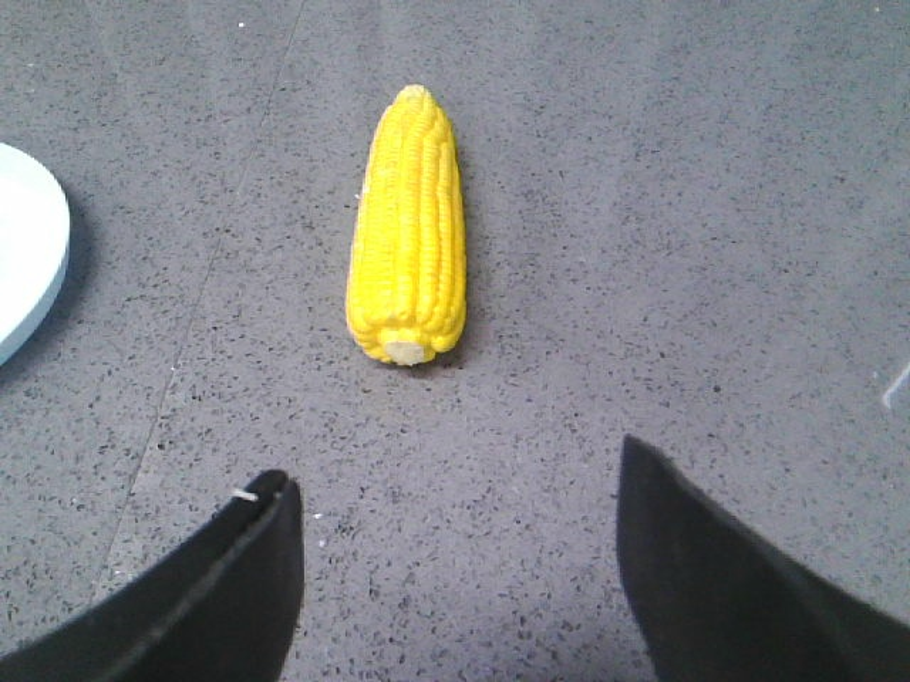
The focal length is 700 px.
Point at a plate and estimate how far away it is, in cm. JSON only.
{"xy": [33, 199], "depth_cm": 34.8}
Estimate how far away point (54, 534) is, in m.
0.258
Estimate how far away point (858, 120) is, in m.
0.434
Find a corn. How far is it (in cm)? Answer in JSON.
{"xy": [405, 306], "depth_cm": 27.6}
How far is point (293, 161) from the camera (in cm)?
39.3
